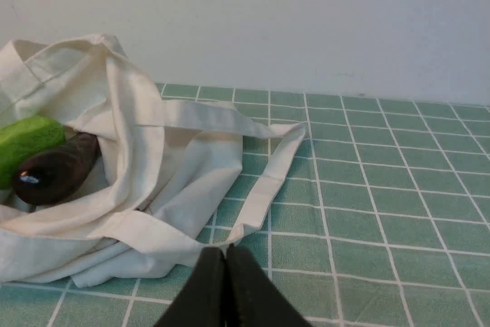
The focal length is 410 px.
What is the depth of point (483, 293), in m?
0.31
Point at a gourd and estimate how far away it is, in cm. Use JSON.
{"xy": [6, 150], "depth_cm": 31.9}
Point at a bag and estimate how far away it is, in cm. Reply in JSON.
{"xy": [130, 150], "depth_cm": 32.6}
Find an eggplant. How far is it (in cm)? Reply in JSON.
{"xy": [56, 169], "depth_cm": 31.5}
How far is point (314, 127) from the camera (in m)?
0.49
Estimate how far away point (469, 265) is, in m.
0.33
